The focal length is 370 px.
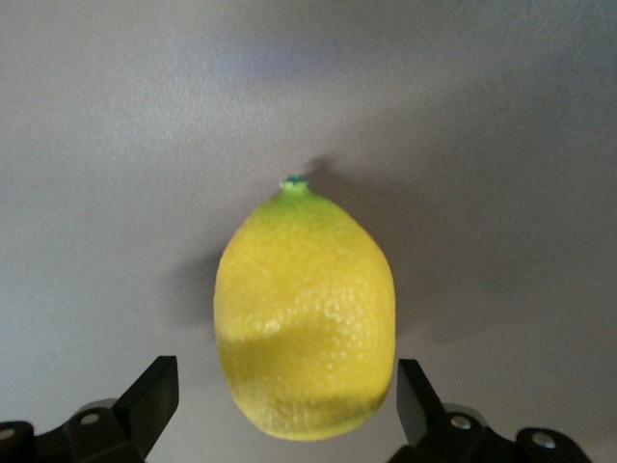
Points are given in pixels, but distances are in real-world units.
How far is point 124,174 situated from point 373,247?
0.10 meters

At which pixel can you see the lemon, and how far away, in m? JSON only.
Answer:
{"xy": [303, 309], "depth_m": 0.103}

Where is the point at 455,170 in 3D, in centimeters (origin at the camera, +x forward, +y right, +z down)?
(13.9, 5.4, -2.4)

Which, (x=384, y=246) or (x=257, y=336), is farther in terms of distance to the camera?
(x=384, y=246)

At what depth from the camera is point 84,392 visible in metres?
0.20

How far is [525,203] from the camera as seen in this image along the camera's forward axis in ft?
0.47

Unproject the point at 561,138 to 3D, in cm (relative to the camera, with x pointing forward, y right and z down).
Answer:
(13.2, 8.9, -3.5)

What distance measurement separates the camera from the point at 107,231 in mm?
158

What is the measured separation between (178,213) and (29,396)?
0.15 m

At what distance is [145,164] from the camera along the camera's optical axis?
0.14 metres

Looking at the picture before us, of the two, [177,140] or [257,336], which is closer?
[257,336]

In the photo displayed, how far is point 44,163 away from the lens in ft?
0.48

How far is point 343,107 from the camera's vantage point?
0.13 meters

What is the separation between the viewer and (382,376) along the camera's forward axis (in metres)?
0.12

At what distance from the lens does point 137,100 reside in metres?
0.14

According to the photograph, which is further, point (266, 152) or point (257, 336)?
point (266, 152)

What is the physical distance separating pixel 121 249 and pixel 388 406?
0.488 ft
